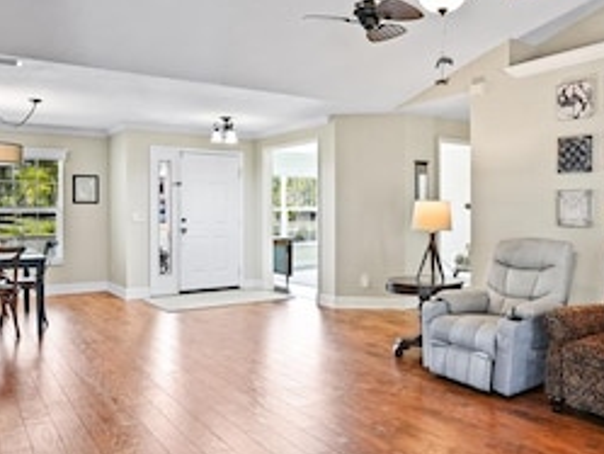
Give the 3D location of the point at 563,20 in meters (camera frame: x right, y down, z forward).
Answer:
(2.19, -1.70, 4.78)

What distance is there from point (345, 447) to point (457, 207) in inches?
239

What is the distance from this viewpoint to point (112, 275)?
367 inches

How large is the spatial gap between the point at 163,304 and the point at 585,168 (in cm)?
537

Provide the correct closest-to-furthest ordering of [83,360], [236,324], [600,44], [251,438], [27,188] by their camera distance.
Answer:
[251,438] → [600,44] → [83,360] → [236,324] → [27,188]

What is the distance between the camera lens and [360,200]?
752 centimetres

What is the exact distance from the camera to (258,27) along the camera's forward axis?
4829 millimetres

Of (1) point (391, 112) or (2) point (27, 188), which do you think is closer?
(1) point (391, 112)

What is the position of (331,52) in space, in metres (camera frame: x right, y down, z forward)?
(0.30, -1.54, 5.36)

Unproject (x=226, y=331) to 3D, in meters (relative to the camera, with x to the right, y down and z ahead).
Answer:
(-0.68, 1.02, 6.23)

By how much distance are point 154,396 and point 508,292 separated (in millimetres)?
2527

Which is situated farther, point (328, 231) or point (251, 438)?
point (328, 231)

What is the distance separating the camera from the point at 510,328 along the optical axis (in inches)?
150

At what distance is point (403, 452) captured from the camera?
3.04 metres

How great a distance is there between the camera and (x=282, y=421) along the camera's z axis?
11.7 ft

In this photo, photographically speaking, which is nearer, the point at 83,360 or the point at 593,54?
the point at 593,54

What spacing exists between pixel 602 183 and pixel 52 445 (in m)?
3.97

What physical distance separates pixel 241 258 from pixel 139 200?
5.40 ft

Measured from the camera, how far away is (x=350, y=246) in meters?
7.55

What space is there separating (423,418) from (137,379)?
2120 millimetres

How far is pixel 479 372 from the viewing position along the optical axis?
12.8 ft

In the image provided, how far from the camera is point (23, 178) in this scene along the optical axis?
8.85 meters

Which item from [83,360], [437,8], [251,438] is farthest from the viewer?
[83,360]
